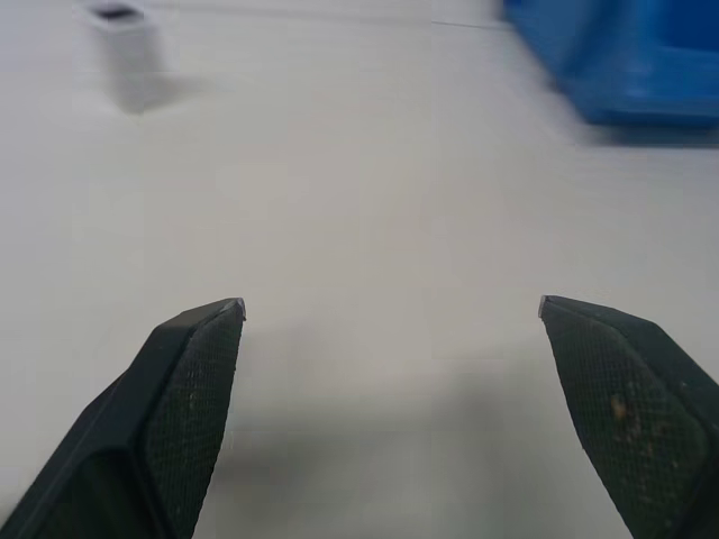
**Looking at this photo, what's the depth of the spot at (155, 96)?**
20 cm

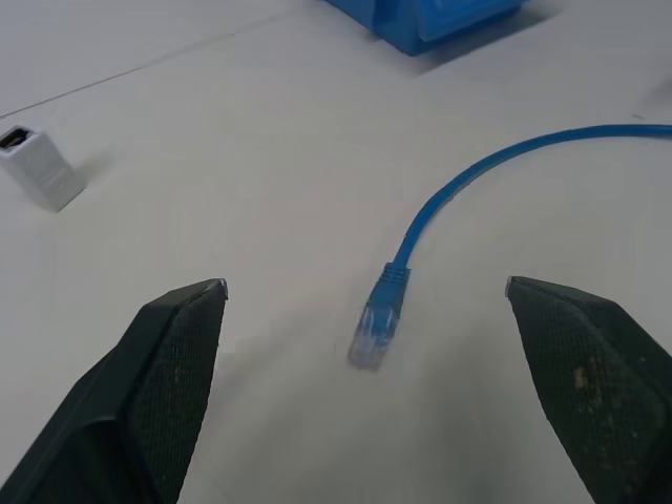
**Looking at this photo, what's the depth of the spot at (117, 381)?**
6 cm

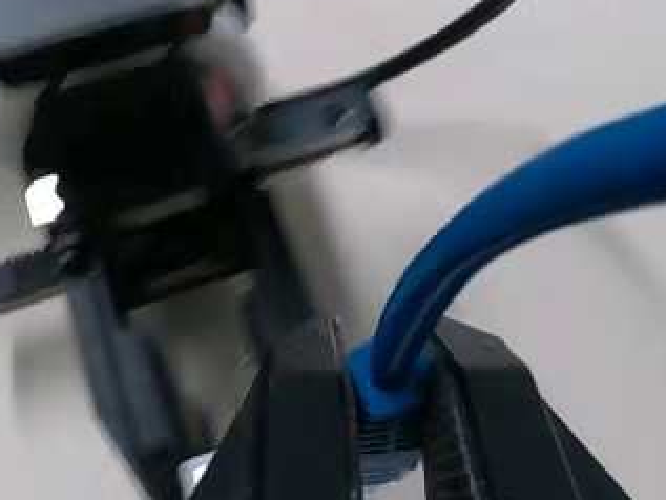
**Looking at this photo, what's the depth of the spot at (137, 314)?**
21 cm

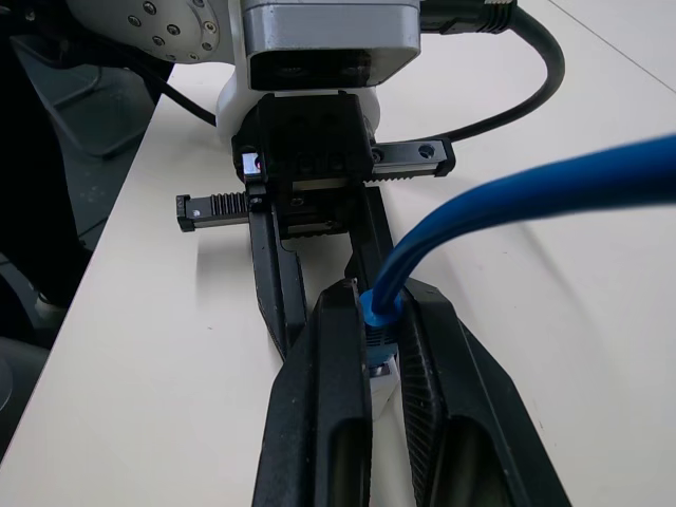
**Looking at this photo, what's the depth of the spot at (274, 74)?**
11 cm

